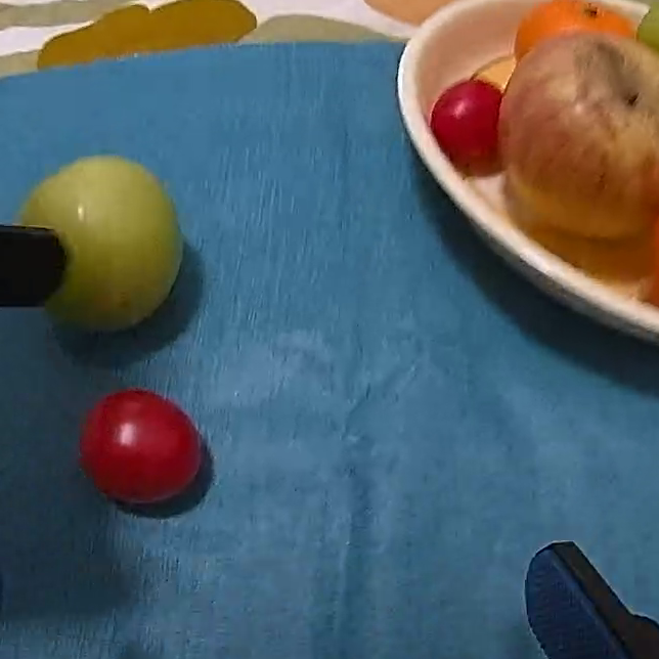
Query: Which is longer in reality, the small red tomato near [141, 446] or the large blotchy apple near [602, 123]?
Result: the large blotchy apple
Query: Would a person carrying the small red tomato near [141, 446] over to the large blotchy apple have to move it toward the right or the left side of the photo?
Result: right
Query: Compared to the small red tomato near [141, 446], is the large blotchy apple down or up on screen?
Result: up
